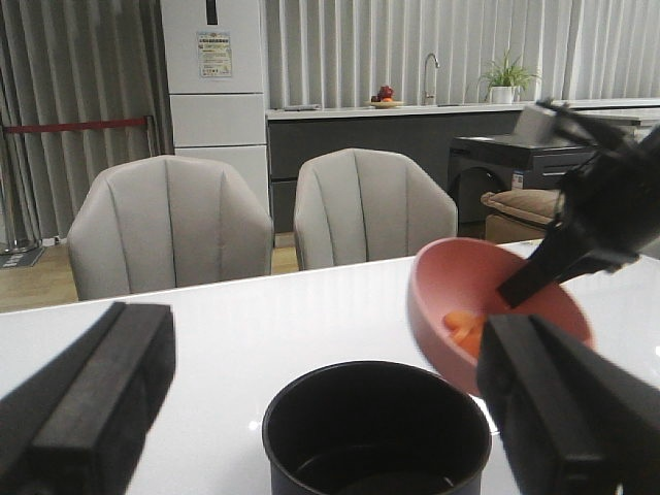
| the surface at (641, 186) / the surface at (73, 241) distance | 112.5 centimeters. |
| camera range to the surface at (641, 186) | 32.3 centimeters. |
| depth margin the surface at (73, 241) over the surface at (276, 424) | 73.6 centimeters. |
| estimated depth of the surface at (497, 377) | 9.7 centimeters. |
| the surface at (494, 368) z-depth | 9.9 centimeters. |
